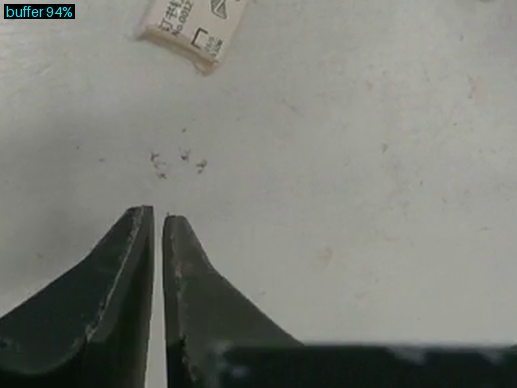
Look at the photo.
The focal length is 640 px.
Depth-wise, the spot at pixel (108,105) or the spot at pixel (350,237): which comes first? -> The spot at pixel (108,105).
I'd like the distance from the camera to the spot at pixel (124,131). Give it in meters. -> 0.221 meters.
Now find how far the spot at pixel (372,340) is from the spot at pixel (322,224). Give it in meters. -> 0.059 meters.
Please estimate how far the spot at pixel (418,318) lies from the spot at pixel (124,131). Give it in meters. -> 0.157 meters.
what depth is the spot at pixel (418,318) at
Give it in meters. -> 0.293 meters.
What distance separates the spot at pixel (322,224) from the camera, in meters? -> 0.264 meters.
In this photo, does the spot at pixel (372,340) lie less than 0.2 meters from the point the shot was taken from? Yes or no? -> No.
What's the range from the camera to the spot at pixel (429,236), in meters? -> 0.289 meters.
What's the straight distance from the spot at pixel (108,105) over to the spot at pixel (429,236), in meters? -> 0.153 meters.
